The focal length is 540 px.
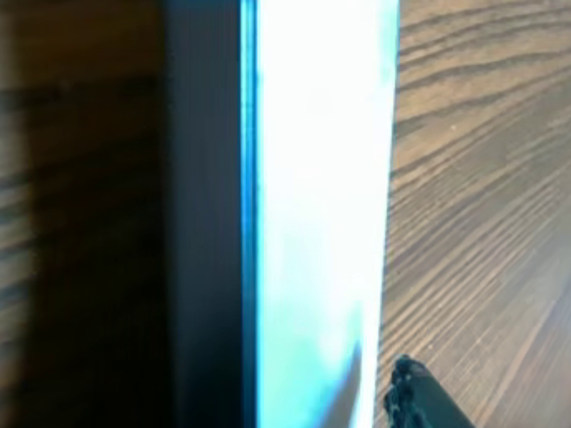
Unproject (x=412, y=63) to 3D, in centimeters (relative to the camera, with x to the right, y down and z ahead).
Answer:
(2.9, -3.5, 12.3)

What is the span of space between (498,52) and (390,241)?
7.1 centimetres

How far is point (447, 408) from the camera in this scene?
2.91 inches

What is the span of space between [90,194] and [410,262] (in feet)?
0.303

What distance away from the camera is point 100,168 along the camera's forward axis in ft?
0.235

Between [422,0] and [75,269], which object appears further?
[422,0]

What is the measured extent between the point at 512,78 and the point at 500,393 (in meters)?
0.132

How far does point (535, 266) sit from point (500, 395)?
0.184 feet

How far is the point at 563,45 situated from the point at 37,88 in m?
0.196

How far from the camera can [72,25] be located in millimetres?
65

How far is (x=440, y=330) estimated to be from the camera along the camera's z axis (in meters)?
0.165

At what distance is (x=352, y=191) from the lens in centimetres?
8.9

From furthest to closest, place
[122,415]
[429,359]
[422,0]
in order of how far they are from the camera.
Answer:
1. [429,359]
2. [422,0]
3. [122,415]

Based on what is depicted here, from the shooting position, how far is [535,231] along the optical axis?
0.710 feet

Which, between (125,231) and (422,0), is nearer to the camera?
(125,231)

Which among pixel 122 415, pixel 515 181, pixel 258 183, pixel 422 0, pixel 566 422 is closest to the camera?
pixel 258 183

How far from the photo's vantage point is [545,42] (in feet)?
0.601

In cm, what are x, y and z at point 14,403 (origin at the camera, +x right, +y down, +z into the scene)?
(-3.5, 2.4, 7.0)

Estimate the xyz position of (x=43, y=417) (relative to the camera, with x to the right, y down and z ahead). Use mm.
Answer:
(-32, 27, 73)

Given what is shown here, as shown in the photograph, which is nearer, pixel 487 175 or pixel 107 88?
pixel 107 88

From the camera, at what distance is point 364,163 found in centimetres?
9.3

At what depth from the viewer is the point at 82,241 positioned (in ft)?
0.236
